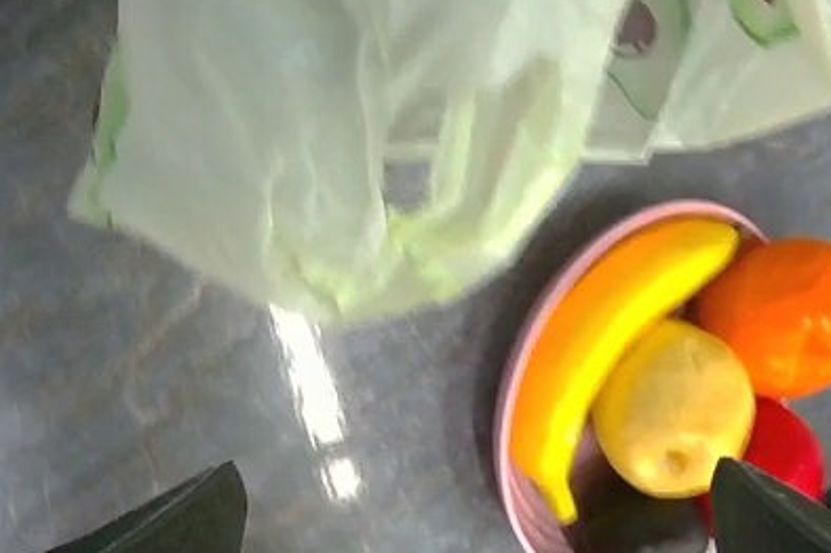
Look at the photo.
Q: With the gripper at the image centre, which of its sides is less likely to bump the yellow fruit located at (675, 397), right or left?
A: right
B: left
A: B
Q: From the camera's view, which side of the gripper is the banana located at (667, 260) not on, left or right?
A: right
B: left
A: B
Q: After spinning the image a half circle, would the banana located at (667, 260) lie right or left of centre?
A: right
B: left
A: B
